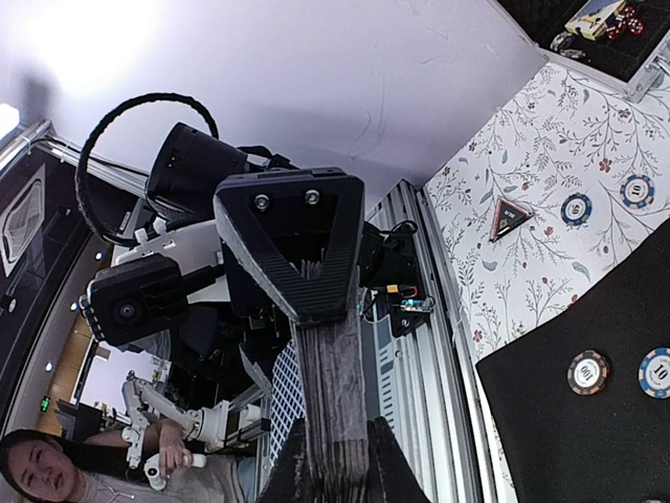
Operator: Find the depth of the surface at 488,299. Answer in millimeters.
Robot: 406 mm
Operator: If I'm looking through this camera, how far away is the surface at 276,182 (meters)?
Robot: 0.148 m
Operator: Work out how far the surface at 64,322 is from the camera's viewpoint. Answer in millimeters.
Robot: 3555 mm
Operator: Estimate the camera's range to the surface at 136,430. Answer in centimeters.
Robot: 80.3 cm
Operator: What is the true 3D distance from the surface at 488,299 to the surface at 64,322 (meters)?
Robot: 4.891 m
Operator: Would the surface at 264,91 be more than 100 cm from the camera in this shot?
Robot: no
